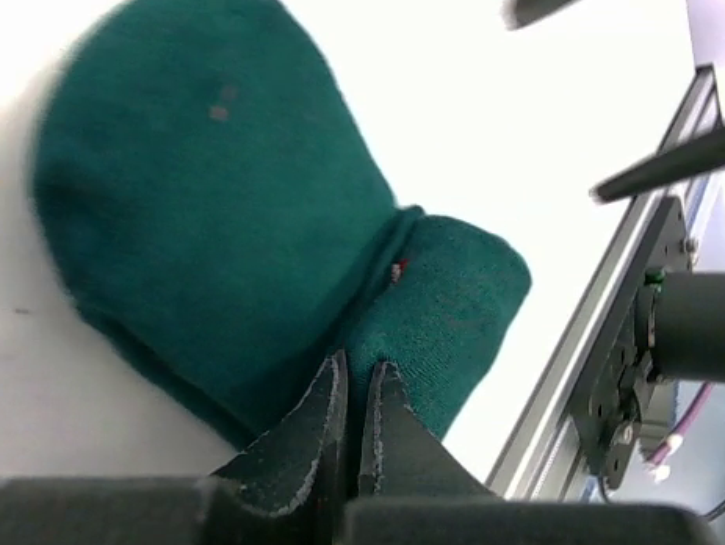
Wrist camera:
For point (339, 202) and point (580, 279), which is farther from the camera? Tell me briefly. Probably point (580, 279).
I need the actual distance from point (517, 476) to point (580, 279), not the on-screen one. A rough figure will do. Answer in a sentence. I get 11 centimetres.
Depth to point (409, 381), please. A rough figure will do. Tell me briefly. Looks like 14 centimetres.
Is the camera more than 6.2 centimetres away from point (190, 54)? Reply YES or NO. YES.
In this picture, how far from the camera is point (644, 223)? A rough figure will do. Answer in a sentence. The depth is 37 centimetres.
How far is point (339, 202) from point (393, 82)? A rough figure will do. Tell me briefly. 6 centimetres or so.
